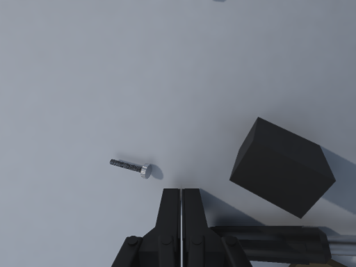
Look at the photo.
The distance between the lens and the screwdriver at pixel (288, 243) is 109 millimeters.
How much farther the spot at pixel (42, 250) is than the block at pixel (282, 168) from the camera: 170 millimeters.
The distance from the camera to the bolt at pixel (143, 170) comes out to 137 millimeters.
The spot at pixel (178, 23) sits 106 millimeters from the camera.
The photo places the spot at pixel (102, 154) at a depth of 159 millimeters.
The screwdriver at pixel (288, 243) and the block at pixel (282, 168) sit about 53 millimeters from each other.
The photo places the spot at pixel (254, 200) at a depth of 125 millimeters.
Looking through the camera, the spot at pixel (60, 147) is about 174 millimeters away.
